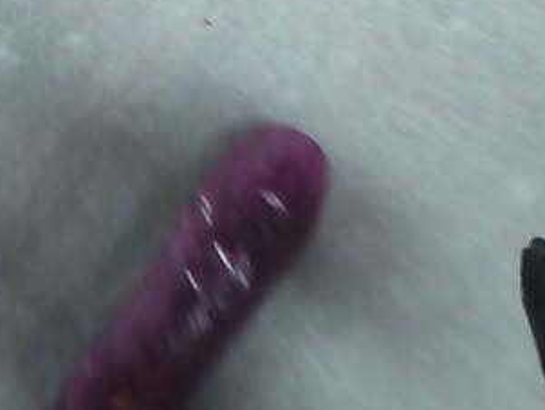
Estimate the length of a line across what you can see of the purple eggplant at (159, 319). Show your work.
Physical size ≈ 3.6 cm
Edges: (129, 296), (212, 360)
Apparent size = √((212 - 129)² + (360 - 296)²) = 105 px
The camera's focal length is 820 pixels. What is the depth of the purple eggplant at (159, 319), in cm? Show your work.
Distance = focal length · physical size / apparent size = 820 · 3.6 / 105 = 28.1 cm
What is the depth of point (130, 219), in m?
0.319
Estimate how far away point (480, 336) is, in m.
0.277
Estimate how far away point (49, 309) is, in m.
0.310
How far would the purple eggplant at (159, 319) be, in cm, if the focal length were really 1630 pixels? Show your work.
Distance = focal length · physical size / apparent size = 1630 · 3.6 / 105 = 55.9 cm
